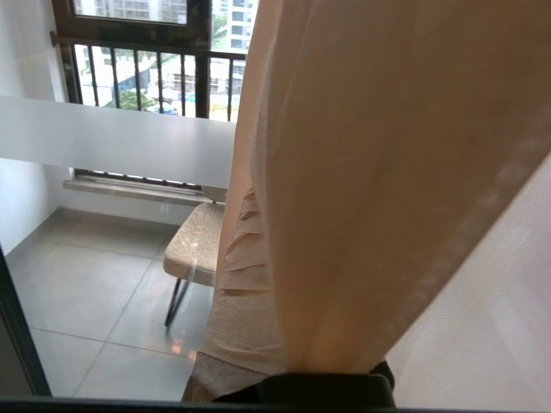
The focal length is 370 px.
What's the camera depth reading for the spot at (54, 341)? -> About 1.39 m.
Please report the distance between the lens and the spot at (158, 353). -> About 1.40 m.
I'm checking: the spot at (70, 380) further than 3 m from the camera? (yes/no) -> No.
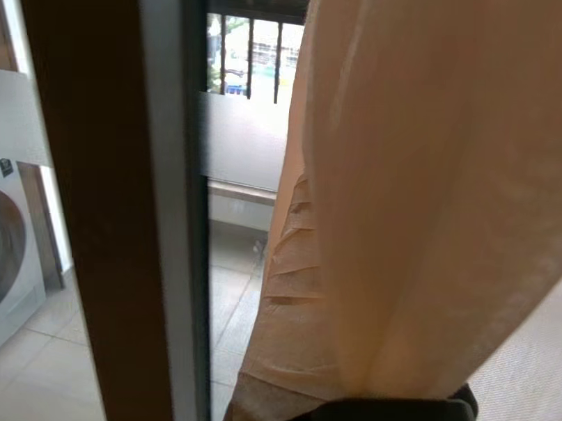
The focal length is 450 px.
What's the camera depth reading for the spot at (522, 387)? -> About 1.33 m.
Please report the distance between the lens and the spot at (10, 322). -> About 1.52 m.
I'm checking: the spot at (526, 415) further than 3.2 m from the camera? (yes/no) -> No.
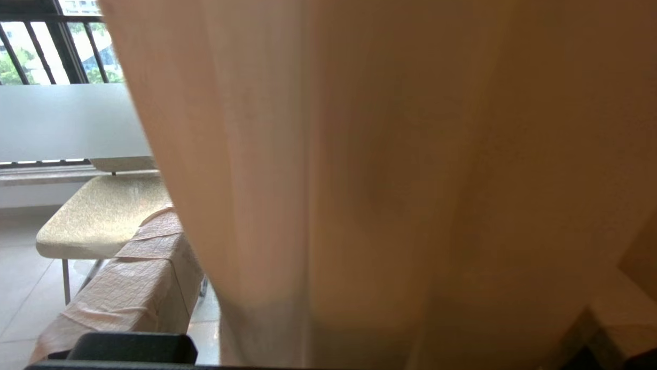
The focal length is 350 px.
What's the camera depth reading for the spot at (19, 269)? -> About 1.52 m.
Please report the distance between the lens and the spot at (4, 261). -> About 1.54 m.
I'm checking: the spot at (39, 213) further than 3 m from the camera? (yes/no) -> No.
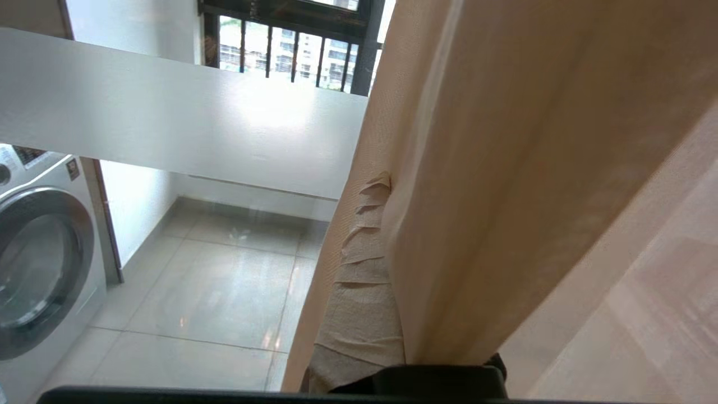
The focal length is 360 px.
What's the camera depth reading for the spot at (16, 262)? -> About 0.88 m.
Please report the distance between the lens and the spot at (261, 209). -> About 1.78 m.
I'm checking: the spot at (81, 242) further than 2 m from the camera? (yes/no) -> No.
